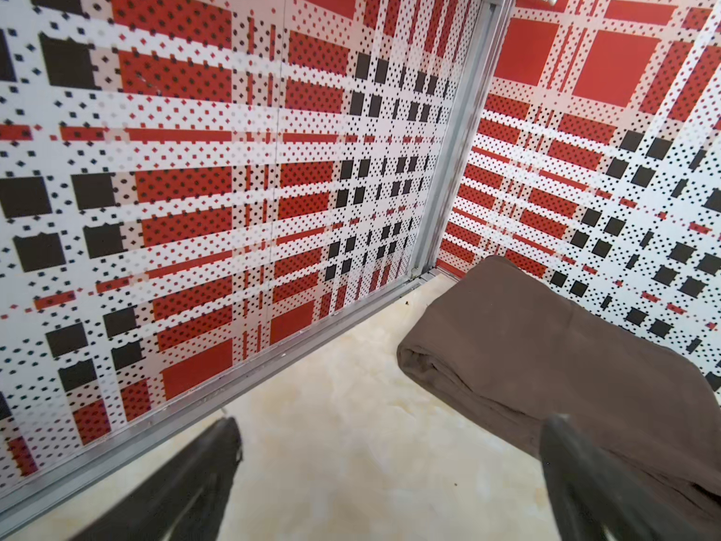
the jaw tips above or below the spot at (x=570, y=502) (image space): above
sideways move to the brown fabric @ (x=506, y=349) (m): 0.14 right
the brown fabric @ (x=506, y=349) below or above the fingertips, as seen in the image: above
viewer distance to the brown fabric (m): 0.36
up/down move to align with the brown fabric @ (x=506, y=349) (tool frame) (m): 0.17 down
